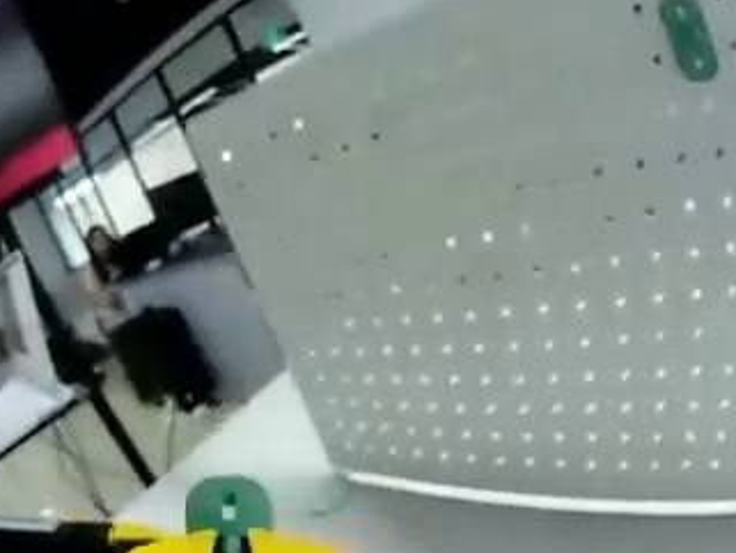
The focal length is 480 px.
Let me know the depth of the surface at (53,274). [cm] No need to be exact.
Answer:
454 centimetres
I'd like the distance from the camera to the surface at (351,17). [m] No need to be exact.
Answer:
2.59 metres
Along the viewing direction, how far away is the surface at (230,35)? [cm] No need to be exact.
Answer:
376 centimetres
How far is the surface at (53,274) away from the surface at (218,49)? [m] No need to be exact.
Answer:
3.04 metres
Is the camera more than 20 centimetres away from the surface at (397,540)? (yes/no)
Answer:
yes
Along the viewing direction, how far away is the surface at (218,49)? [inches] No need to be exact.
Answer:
155 inches
